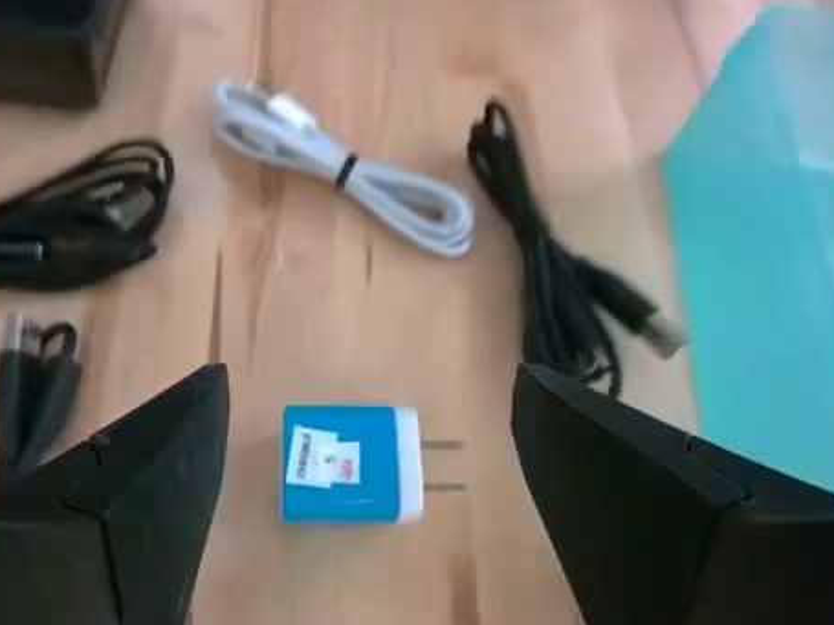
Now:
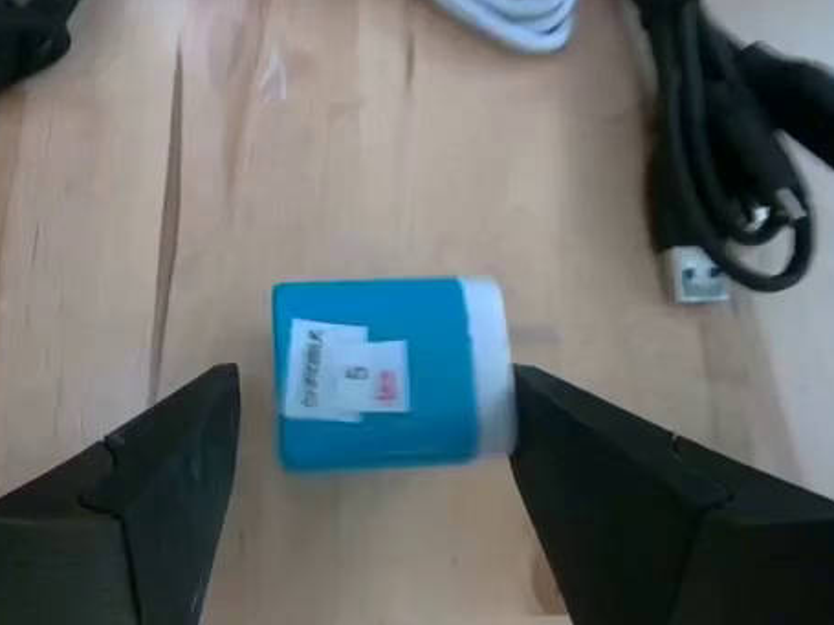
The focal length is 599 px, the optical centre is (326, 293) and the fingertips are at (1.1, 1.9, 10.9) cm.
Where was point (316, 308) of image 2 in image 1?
[308, 420]
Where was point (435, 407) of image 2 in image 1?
[375, 483]
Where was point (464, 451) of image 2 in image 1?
[393, 512]
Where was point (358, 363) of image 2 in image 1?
[331, 453]
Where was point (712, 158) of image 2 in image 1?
[558, 328]
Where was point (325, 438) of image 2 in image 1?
[309, 499]
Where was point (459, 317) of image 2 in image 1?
[391, 430]
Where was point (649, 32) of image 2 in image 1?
[521, 246]
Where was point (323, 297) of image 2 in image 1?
[313, 414]
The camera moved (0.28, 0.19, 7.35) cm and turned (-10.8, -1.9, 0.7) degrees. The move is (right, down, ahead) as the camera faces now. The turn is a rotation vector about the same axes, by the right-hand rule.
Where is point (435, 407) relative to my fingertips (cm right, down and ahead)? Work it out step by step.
Match in image 1: (375, 483)
Lens distortion: small
With the camera's turn undone = (375, 483) rotated by (10.8, 1.9, -0.7) degrees = (394, 364)
Parallax in y = 364 - 407 = -43 px
Pixels from centre = 364 - 293 = 71 px
Depth = (focal length × move down - pixels from centre × move ahead) / parallax = (599 × 0.19 - 71 × 7.35) / (-43) = (113.81 - 521.85) / (-43) = -408.04 / (-43) = 9.5 cm
Right of the camera = (x - centre x) × depth / focal length = (435 - 326) × 9.5 / 599 = 1.7 cm
Down from the camera = (y - centre y) × depth / focal length = (407 - 293) × 9.5 / 599 = 1.8 cm
From the fingertips = (right, down, depth) - fingertips = (1.7, 1.8, 9.5) - (1.1, 1.9, 10.9) = (0.6, -0.1, -1.4) cm
Between the fingers? yes
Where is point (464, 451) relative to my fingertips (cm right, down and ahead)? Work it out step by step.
Match in image 1: (393, 512)
Lens distortion: small
With the camera's turn undone = (393, 512) rotated by (10.8, 1.9, -0.7) degrees = (411, 391)
Parallax in y = 391 - 451 = -60 px
Pixels from centre = 391 - 293 = 98 px
Depth = (focal length × move down - pixels from centre × move ahead) / parallax = (599 × 0.19 - 98 × 7.35) / (-60) = (113.81 - 720.3) / (-60) = -606.49 / (-60) = 10.1 cm
Right of the camera = (x - centre x) × depth / focal length = (464 - 326) × 10.1 / 599 = 2.3 cm
Down from the camera = (y - centre y) × depth / focal length = (451 - 293) × 10.1 / 599 = 2.7 cm
From the fingertips = (right, down, depth) - fingertips = (2.3, 2.7, 10.1) - (1.1, 1.9, 10.9) = (1.2, 0.8, -0.8) cm
Between the fingers? yes
